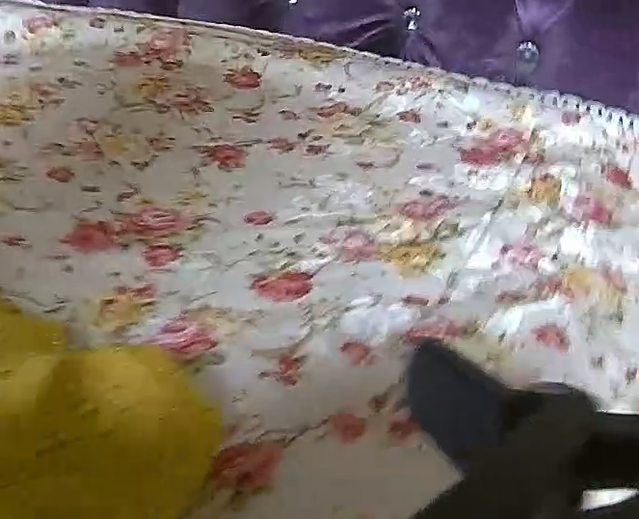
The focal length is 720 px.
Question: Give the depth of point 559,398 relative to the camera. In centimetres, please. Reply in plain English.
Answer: 9.8 centimeters.

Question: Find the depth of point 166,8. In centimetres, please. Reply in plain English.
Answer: Point 166,8 sits about 57.3 centimeters away.

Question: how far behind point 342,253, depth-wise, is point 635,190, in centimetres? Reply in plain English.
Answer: The gap is 7.2 centimeters.

